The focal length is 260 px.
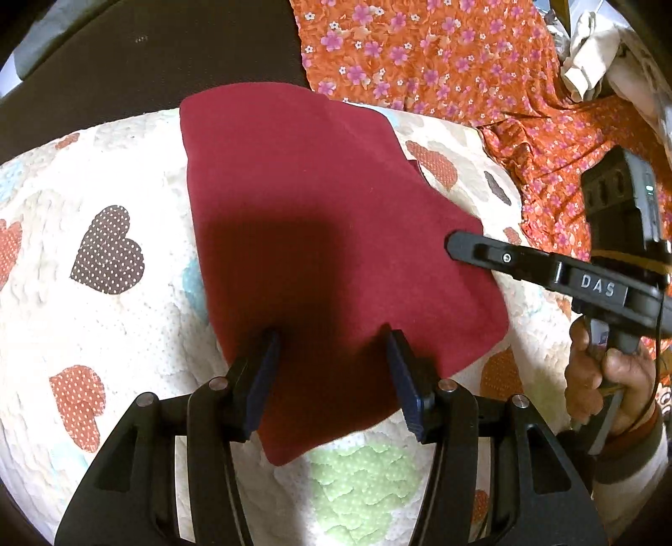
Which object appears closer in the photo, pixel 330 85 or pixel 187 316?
pixel 187 316

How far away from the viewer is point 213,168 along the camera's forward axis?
5.80 inches

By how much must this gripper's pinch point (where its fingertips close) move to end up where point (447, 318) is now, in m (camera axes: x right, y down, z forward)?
(0.070, -0.009, 0.015)

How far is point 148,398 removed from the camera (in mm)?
64

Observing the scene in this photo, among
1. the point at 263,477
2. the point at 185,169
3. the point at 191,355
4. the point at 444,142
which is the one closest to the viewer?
the point at 263,477

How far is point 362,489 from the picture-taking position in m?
0.128

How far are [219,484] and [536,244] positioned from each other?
0.555m

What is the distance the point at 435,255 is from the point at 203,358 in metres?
0.160

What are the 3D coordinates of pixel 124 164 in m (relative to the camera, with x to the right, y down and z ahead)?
(-0.200, -0.108, 0.173)

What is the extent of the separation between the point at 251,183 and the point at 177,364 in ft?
0.399

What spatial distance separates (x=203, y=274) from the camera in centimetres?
13.4

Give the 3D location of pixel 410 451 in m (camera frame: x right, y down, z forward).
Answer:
(0.056, 0.126, 0.150)

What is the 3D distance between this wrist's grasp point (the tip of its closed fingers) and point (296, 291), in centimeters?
3.3

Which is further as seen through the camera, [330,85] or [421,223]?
[330,85]

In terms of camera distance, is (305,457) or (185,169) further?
(185,169)

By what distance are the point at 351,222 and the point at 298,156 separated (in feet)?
0.189

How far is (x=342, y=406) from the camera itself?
0.120m

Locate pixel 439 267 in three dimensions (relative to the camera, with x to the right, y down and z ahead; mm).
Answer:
(67, -5, 154)

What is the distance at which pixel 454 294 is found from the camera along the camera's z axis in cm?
15.1

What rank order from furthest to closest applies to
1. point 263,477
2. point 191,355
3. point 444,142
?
point 444,142, point 191,355, point 263,477

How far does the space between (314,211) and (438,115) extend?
18.65 inches

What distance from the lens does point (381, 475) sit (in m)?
0.136

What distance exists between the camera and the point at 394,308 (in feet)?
0.462

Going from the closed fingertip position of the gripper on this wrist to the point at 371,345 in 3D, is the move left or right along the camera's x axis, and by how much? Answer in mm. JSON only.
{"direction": "right", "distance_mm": 20}

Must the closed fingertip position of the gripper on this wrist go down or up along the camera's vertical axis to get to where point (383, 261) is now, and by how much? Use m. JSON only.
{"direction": "up", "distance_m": 0.043}

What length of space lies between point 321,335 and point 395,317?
0.042 metres

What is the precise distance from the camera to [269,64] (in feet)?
0.826
